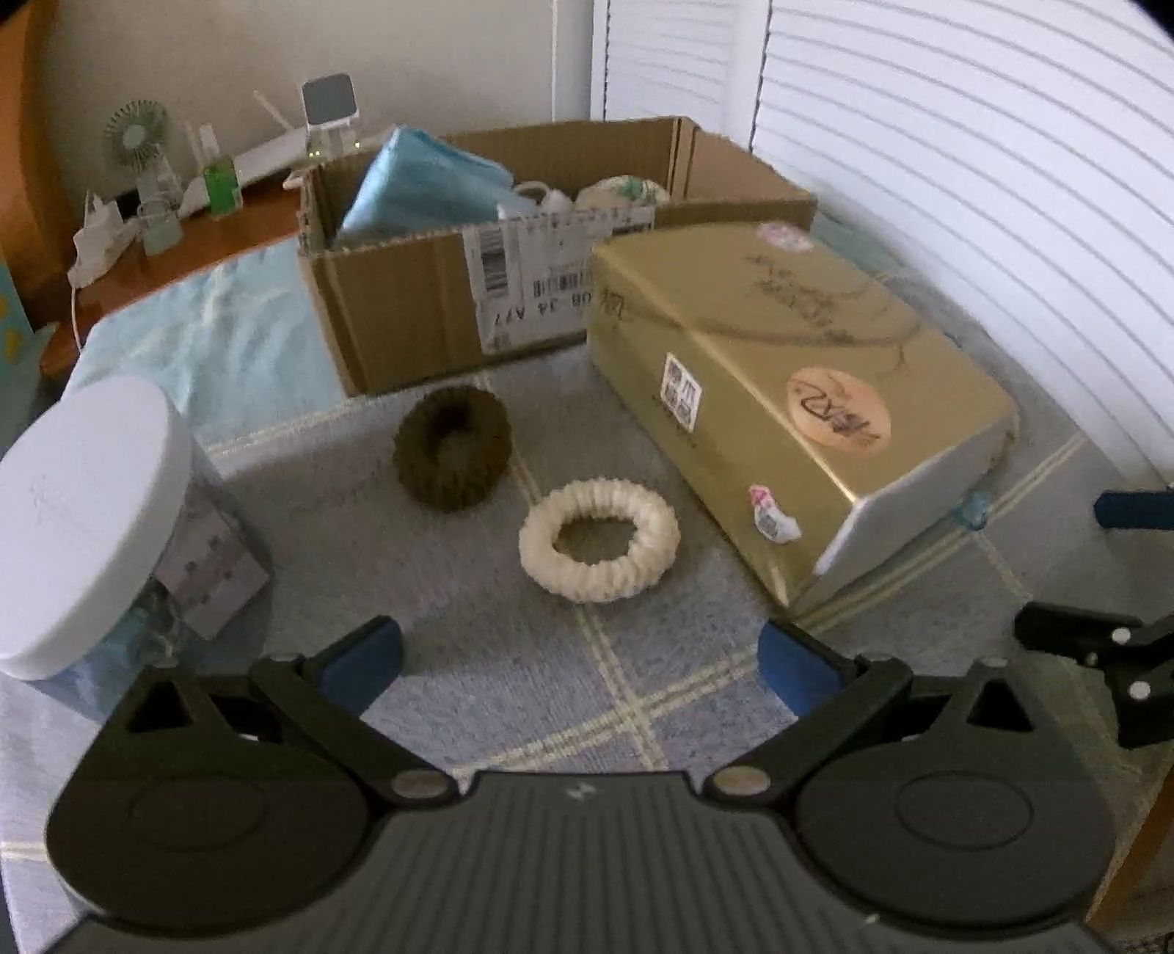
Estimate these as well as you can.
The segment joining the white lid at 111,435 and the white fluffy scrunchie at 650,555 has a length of 16.0 centimetres.
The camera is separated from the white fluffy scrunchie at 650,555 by 15.6 centimetres.
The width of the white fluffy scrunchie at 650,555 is 4.8 centimetres.
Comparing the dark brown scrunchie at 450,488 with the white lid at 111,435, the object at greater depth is the dark brown scrunchie.
